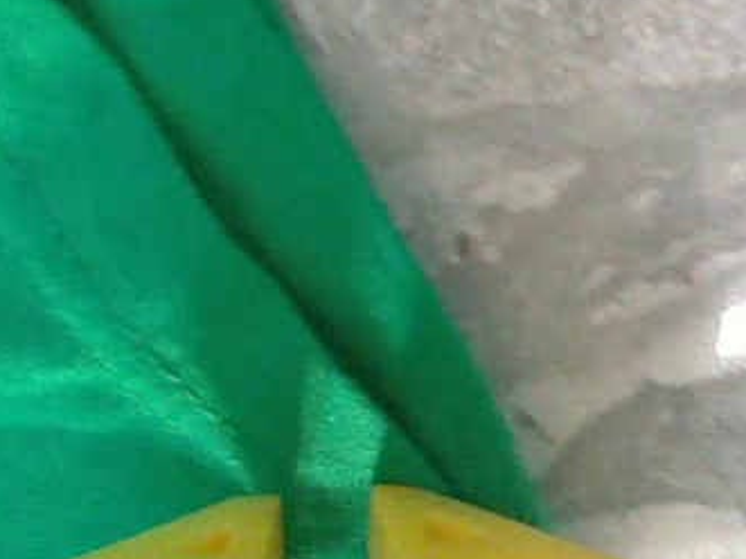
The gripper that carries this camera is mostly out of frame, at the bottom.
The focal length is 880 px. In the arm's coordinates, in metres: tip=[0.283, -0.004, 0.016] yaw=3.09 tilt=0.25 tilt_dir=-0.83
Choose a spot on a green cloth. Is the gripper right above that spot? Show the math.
Green cloth: pixel (3, 264)
Going straight down, the gripper lands at: (328, 532)
Offset right in the picture ≈ -0.035 m
Offset up in the picture ≈ 0.028 m
Picture right, in the arm's axes = (cos(yaw), sin(yaw)) = (cos(3.09), sin(3.09)) = (-0.999, 0.052)
Picture up, in the arm's axes = (-sin(yaw), cos(yaw)) = (-0.052, -0.999)
Move = offset right × picture right + offset up × picture up = -0.035 × (-0.999, 0.052) + 0.028 × (-0.052, -0.999) = (0.034, -0.030) m
New position = tip + move = (0.283, -0.004) + (0.034, -0.030) = (0.317, -0.034) m
Length of the move = √(0.034² + (-0.030)²) = 0.045 m
Lined up (within 0.02 m)? 0.045 ≥ 0.02, so no
